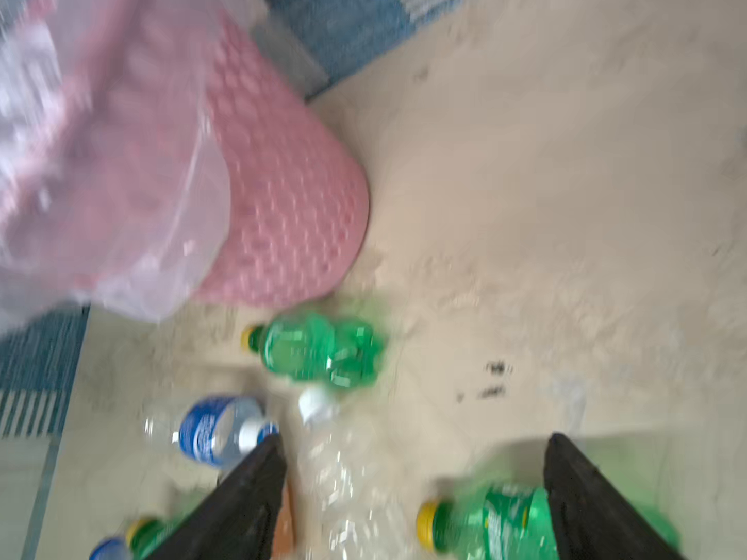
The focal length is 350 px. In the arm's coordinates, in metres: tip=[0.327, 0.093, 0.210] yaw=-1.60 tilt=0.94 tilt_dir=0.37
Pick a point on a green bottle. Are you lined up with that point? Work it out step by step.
Green bottle: at (504, 525)
Spot straight below the gripper: (538, 429)
Offset right in the picture ≈ -0.017 m
Offset up in the picture ≈ -0.047 m
Picture right, in the arm's axes = (cos(yaw), sin(yaw)) = (cos(-1.60), sin(-1.60)) = (-0.029, -1.000)
Picture up, in the arm's axes = (-sin(yaw), cos(yaw)) = (1.000, -0.029)
Move = offset right · picture right + offset up · picture up = -0.017 · (-0.029, -1.000) + (-0.047) · (1.000, -0.029) = (-0.047, 0.018) m
New position = tip + move = (0.327, 0.093) + (-0.047, 0.018) = (0.280, 0.111) m
Distance to move = √((-0.047)² + 0.018²) = 0.050 m
Lined up (within 0.02 m)? 0.050 ≥ 0.02, so no
